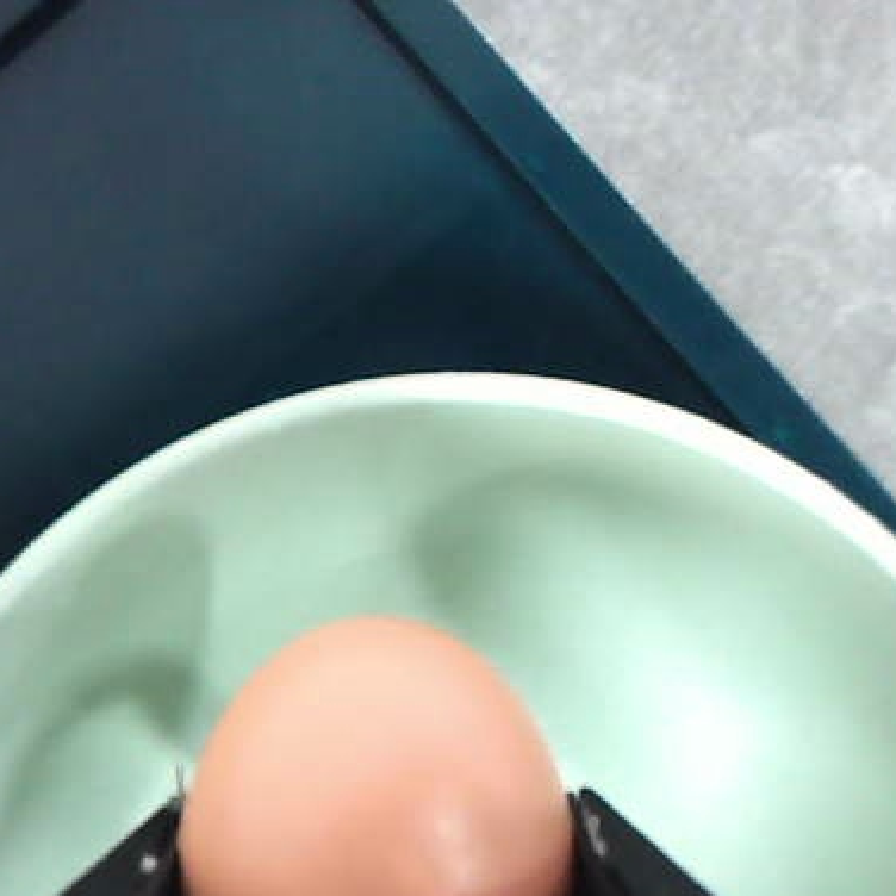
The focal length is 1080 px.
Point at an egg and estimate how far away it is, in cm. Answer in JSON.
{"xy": [375, 835], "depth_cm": 9.5}
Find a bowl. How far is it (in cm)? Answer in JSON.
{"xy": [730, 654], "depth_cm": 14.6}
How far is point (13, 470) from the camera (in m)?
0.174
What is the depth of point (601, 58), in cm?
17.7
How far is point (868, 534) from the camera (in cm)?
11.6
